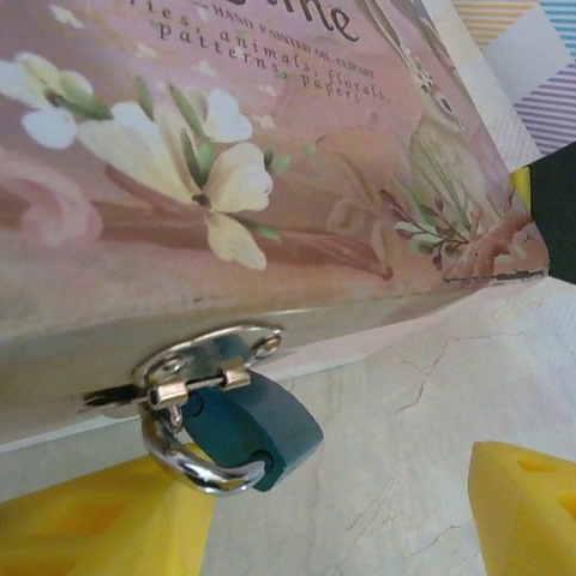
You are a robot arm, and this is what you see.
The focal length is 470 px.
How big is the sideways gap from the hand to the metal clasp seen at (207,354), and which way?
1.9 cm to the left, more or less.
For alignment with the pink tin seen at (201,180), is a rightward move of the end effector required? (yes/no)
no
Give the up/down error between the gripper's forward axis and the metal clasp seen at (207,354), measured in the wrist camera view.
Around 3.6 cm up, I think.
